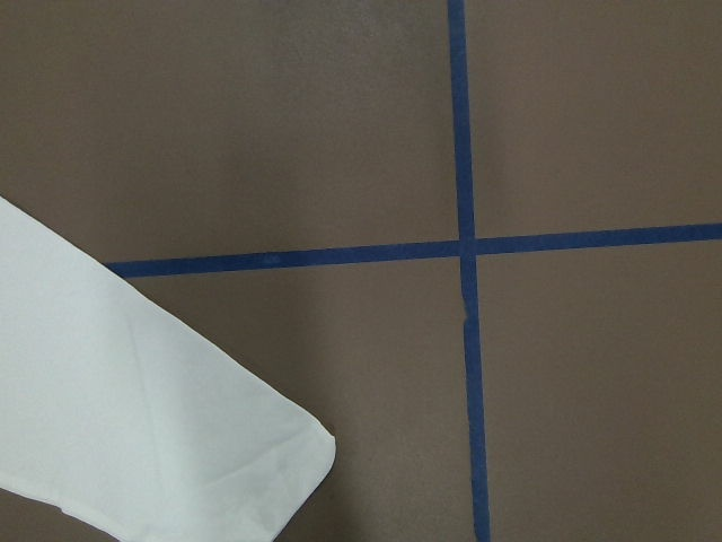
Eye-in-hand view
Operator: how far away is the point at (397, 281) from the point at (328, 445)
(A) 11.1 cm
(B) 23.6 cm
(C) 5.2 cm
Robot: A
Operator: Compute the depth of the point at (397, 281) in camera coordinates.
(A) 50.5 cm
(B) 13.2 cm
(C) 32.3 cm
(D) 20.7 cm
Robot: C
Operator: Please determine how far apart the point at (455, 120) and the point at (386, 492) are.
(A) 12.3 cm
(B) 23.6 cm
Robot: B
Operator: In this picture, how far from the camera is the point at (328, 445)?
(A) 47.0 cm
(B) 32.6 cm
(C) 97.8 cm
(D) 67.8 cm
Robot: B
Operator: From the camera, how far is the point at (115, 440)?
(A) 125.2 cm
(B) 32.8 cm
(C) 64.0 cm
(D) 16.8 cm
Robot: B
